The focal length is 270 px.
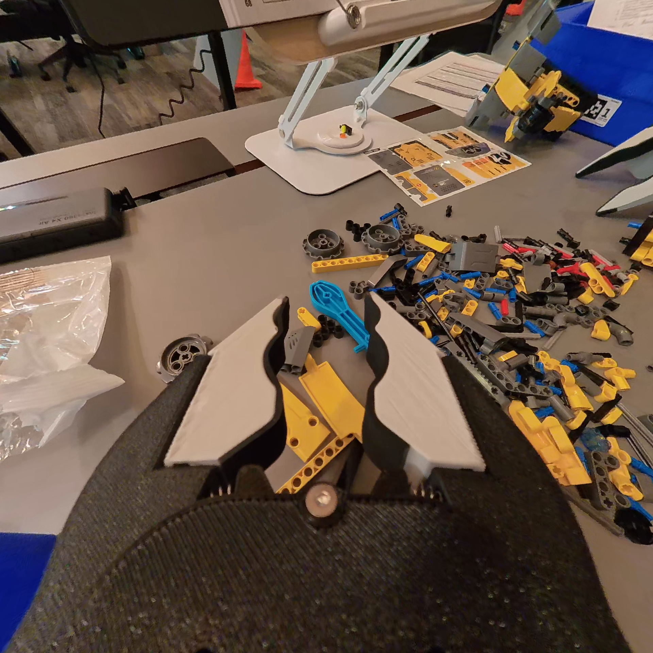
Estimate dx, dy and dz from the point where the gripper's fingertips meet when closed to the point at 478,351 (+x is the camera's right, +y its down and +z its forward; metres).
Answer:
(0.115, 0.033, 0.055)

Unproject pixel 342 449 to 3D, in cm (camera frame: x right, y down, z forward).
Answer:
(1.0, 7.4, 16.6)

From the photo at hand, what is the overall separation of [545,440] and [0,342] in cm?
33.9

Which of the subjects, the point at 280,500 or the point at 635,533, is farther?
the point at 635,533

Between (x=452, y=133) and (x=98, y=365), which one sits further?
(x=452, y=133)

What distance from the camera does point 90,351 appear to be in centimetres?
17.4

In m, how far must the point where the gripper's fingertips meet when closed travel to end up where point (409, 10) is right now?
0.243

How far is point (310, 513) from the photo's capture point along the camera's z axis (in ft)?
0.166

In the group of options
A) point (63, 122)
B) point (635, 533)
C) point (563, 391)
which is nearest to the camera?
point (635, 533)

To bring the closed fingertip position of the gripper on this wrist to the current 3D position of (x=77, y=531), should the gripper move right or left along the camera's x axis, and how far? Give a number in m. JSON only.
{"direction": "left", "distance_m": 0.046}

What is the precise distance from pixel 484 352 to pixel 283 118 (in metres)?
0.341

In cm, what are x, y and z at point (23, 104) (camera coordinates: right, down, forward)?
(-231.6, -169.5, 209.3)

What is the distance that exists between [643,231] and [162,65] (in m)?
3.822

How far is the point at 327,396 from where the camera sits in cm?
18.4

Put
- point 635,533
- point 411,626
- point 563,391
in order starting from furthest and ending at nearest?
1. point 563,391
2. point 635,533
3. point 411,626

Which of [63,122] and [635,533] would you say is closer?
[635,533]

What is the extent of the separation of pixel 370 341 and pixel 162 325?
0.601ft

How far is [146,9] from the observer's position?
0.141 meters

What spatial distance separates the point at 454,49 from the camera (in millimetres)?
1649

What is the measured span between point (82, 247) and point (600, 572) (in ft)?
1.441

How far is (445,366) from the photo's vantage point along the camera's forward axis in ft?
0.294

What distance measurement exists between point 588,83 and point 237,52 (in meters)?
1.955

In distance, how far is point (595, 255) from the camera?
0.266 meters

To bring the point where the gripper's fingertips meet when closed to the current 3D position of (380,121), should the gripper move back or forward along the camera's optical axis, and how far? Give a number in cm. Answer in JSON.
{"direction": "forward", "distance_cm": 26.3}

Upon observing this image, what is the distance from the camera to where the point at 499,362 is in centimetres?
19.9

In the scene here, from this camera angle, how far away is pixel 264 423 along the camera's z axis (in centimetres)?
7.1

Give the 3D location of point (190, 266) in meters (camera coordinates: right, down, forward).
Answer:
(-0.125, -0.055, 0.251)
